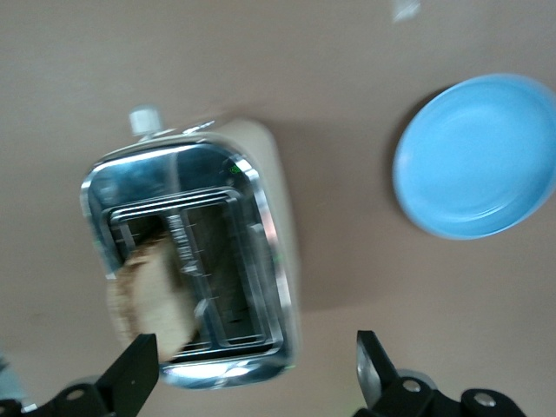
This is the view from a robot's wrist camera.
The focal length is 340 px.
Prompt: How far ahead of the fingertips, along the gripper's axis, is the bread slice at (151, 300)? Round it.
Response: 4 inches in the pointing direction.

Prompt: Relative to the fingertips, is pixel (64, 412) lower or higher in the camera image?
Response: In the camera image, pixel (64, 412) appears lower than the fingertips.

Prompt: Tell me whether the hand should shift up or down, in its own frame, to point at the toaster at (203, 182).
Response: To aim directly at the toaster at (203, 182), the end effector must shift, in its own frame, up.

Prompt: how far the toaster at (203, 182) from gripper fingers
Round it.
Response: I'd put it at 5 inches.

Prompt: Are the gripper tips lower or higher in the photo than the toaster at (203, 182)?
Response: In the photo, the gripper tips appear lower than the toaster at (203, 182).

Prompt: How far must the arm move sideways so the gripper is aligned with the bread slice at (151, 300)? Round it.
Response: 4 inches left to line up with the bread slice at (151, 300).

